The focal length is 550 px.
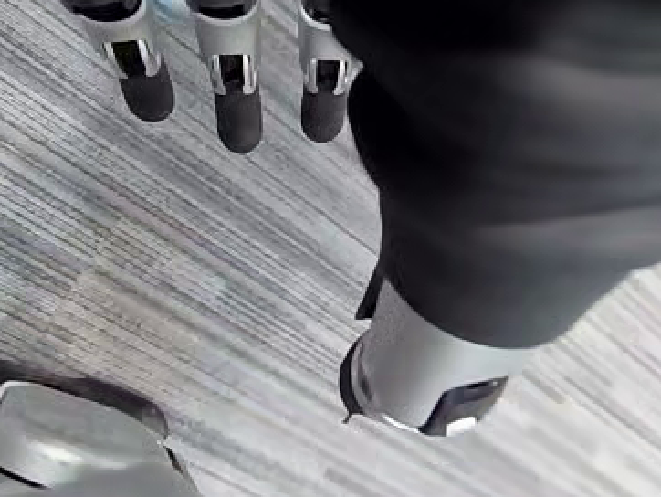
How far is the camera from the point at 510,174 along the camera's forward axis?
0.073 m

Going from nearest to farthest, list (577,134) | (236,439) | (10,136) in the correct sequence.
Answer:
(577,134)
(10,136)
(236,439)

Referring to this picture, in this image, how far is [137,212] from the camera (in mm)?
575

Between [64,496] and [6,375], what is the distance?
1.244 feet

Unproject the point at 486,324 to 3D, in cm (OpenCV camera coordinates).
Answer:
(2.9, 1.4, 10.8)

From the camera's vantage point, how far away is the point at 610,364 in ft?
3.128

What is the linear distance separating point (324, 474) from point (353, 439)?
0.180 ft

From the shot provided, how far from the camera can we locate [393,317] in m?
0.126

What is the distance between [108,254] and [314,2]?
1.612 ft

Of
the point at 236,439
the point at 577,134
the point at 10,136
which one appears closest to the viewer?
the point at 577,134

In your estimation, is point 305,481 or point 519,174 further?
point 305,481

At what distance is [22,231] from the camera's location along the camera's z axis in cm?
52.5

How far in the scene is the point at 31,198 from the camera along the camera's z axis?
52.7 cm

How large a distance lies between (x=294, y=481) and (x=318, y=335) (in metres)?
0.175

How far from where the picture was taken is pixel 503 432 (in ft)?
2.783

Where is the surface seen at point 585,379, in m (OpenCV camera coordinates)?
(0.406, 0.208, 0.927)

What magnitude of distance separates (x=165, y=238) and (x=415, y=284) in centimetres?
52.4

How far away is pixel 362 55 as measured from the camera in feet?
0.242

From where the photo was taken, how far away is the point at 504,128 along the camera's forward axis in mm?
66

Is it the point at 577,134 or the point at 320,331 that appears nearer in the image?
the point at 577,134

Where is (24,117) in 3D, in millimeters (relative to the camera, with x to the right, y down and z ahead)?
(-298, -127, 521)

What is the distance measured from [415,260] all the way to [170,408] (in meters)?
0.567
